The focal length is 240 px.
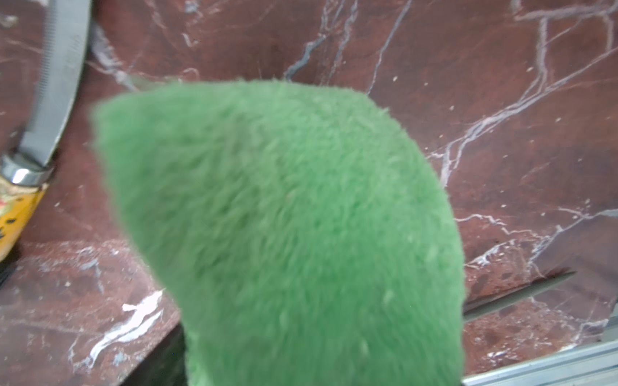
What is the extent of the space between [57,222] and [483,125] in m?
0.243

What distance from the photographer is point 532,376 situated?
265 millimetres

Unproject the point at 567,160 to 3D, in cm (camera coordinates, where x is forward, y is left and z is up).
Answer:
(15.8, -15.1, 1.8)

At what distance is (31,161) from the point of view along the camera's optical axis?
10.6 centimetres

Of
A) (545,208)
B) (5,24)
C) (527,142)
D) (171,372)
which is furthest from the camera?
(545,208)

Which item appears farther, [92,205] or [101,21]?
[92,205]

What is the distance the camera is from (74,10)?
90 mm

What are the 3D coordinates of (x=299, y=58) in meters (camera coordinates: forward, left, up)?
(0.112, 0.005, 0.058)

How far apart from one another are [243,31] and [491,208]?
17.3cm

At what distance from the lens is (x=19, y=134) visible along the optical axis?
0.106m

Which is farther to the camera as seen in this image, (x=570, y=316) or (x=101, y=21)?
(x=570, y=316)

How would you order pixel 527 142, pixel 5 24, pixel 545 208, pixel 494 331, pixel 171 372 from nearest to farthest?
pixel 171 372 < pixel 5 24 < pixel 527 142 < pixel 545 208 < pixel 494 331

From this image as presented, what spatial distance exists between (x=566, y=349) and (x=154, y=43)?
395mm

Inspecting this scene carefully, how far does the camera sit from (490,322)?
21.9 centimetres

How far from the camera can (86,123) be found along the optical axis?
0.356 feet

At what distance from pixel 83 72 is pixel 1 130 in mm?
52

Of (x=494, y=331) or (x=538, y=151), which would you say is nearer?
(x=538, y=151)

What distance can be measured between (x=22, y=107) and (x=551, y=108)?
265 millimetres

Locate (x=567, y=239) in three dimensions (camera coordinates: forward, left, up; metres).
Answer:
(0.187, -0.178, -0.030)

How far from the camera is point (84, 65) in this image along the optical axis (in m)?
0.099

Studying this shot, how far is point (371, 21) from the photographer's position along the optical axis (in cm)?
11.0

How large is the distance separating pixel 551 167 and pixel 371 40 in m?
0.133

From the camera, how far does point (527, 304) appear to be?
0.215 metres
